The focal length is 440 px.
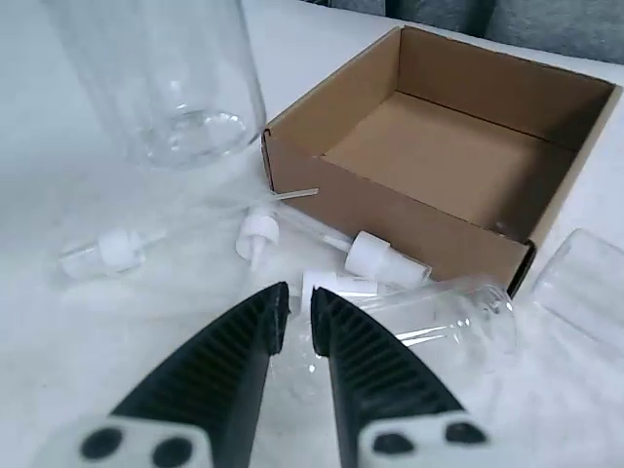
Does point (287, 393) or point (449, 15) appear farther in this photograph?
point (449, 15)

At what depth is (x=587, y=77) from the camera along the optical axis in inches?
10.95

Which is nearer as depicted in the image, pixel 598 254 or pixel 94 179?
pixel 598 254

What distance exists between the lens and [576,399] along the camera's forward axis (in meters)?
0.194

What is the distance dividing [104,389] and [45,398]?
0.093ft

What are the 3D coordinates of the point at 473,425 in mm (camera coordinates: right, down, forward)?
(29, 35, 78)

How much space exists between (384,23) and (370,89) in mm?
166

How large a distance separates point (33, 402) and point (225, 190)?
16.1 centimetres

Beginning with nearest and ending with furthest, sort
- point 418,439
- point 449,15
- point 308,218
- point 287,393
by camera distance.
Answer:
point 418,439 < point 287,393 < point 308,218 < point 449,15

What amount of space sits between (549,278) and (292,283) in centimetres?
13.6

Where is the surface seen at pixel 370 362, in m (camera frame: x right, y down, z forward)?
(0.015, 0.031, 0.101)

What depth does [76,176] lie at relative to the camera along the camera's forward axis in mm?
324

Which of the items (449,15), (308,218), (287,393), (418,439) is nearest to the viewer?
(418,439)

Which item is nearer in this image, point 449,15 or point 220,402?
point 220,402

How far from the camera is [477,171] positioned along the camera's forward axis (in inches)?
11.76

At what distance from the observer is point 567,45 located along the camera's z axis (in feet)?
1.330

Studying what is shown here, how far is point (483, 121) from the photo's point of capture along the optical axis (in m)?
0.333

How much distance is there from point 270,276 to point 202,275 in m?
0.040

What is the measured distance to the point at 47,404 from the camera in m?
0.209

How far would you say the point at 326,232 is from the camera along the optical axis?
0.888 ft

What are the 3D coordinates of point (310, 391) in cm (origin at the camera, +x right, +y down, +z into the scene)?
(0.2, 7.6, 20.5)

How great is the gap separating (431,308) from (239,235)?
0.118 metres

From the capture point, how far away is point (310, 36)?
1.462 feet
